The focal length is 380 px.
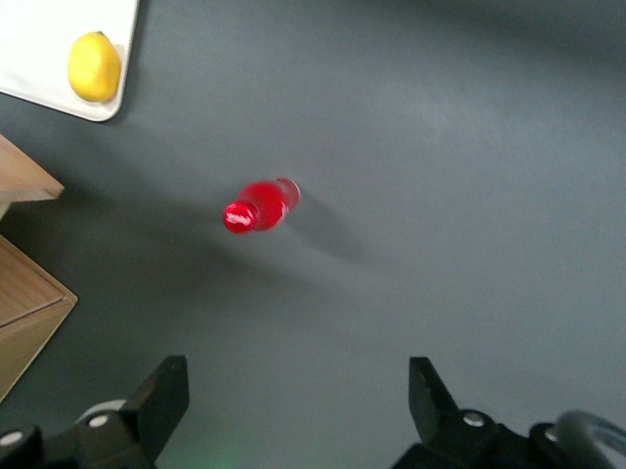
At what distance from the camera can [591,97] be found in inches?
17.82

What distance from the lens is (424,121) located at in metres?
0.474

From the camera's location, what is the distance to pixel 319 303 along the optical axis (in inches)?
21.11

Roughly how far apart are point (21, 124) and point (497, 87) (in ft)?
2.092

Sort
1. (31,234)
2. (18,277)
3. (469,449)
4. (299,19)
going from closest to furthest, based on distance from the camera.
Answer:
(469,449)
(299,19)
(18,277)
(31,234)

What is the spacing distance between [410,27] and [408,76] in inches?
2.22

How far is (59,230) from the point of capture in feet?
1.800

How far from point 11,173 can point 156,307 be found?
29.0cm

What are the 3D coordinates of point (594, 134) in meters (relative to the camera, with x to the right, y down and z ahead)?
(0.342, -0.125, 0.461)

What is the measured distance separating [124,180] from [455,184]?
0.450 m

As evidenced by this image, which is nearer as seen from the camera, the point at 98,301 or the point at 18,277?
the point at 18,277

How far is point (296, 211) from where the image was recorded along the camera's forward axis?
51.2 centimetres

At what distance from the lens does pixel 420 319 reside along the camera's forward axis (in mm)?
529

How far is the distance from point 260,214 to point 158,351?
14.33 inches

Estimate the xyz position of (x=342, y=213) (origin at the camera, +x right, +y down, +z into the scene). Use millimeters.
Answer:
(34, -29, 507)

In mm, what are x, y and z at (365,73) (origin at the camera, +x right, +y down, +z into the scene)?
(60, -202, 469)

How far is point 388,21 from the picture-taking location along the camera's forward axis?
0.454m

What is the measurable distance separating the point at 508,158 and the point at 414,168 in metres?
0.118

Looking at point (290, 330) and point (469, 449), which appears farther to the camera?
point (290, 330)

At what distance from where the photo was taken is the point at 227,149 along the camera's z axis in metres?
0.503

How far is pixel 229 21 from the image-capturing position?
0.470m

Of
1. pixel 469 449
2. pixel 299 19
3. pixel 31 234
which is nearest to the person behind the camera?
pixel 469 449

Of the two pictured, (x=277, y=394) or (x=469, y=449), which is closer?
(x=469, y=449)
